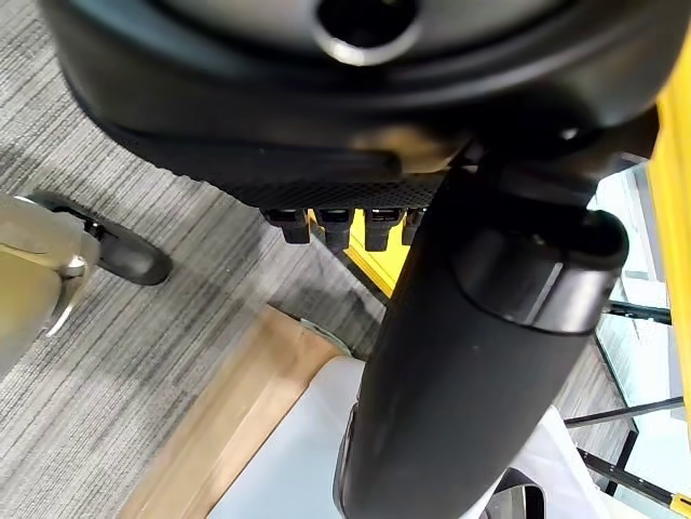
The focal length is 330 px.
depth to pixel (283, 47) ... 0.044 m
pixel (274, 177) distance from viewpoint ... 0.067 m
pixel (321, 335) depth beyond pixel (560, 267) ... 0.461 m
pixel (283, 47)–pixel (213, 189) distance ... 0.583 m
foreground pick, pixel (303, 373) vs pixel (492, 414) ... pixel (492, 414)
